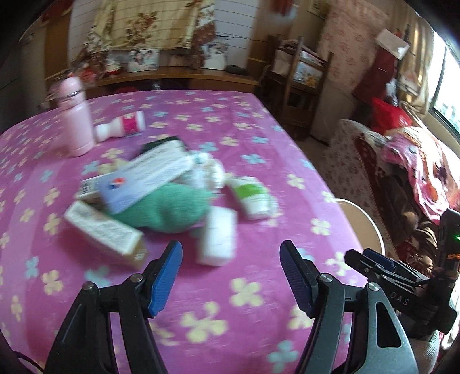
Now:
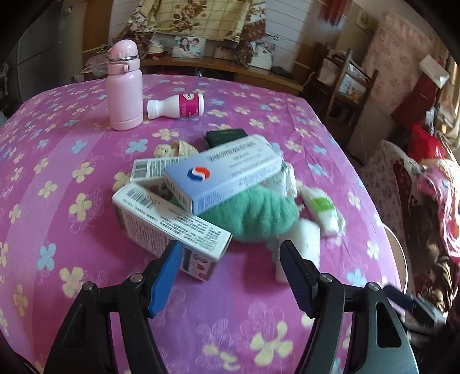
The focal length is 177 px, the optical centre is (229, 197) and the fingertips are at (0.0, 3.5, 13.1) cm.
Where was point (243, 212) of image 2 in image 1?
[156, 207]
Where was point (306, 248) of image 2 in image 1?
[216, 232]
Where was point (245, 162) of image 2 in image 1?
[151, 167]
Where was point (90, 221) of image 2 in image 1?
[60, 233]
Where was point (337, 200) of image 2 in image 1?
[272, 184]
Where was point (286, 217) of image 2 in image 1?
[193, 207]
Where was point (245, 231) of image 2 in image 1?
[162, 223]
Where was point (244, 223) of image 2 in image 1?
[160, 216]
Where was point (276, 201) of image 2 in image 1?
[181, 195]
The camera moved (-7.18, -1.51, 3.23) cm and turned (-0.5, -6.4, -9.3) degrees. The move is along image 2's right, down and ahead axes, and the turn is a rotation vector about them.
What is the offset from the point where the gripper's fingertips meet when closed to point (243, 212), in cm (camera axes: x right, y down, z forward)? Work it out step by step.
Match in image 1: (156, 207)
Lens distortion: too large to triangulate
Depth ≈ 15.4 cm
Right of the camera = (x − centre x) × depth ÷ focal length = (243 − 229) × 15.4 ÷ 177 = 1.2 cm
Down from the camera = (y − centre y) × depth ÷ focal length = (212 − 197) × 15.4 ÷ 177 = 1.3 cm
Offset = (right, down, depth) − fingertips = (1.2, 1.3, 15.4) − (0.0, 3.5, 13.1) = (1.2, -2.2, 2.3) cm
Is that point where the fingertips would close? no
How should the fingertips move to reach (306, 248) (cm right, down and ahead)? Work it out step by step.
Match in image 1: (216, 232)
Lens distortion: too large to triangulate
Depth ≈ 14.5 cm
Right of the camera ≈ 7.0 cm
Down from the camera ≈ 4.6 cm
Offset = (right, down, depth) − fingertips = (7.0, 4.6, 14.5) − (0.0, 3.5, 13.1) = (7.0, 1.1, 1.4) cm
Is that point where the fingertips would close? no
